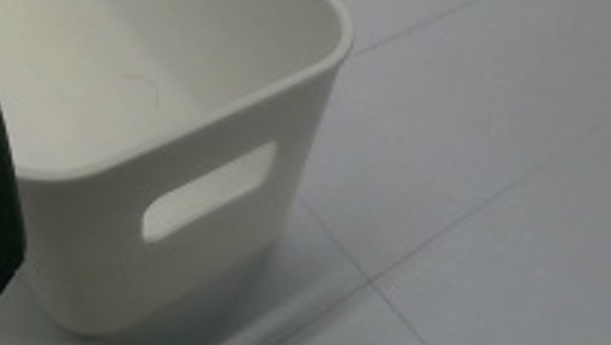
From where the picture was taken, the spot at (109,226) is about 14.8 centimetres away.
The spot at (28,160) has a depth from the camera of 23.9 centimetres.
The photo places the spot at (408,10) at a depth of 32.8 centimetres.
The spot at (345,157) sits 26.4 centimetres from the camera.
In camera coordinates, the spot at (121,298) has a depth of 18.4 centimetres.
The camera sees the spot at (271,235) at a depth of 22.1 centimetres.
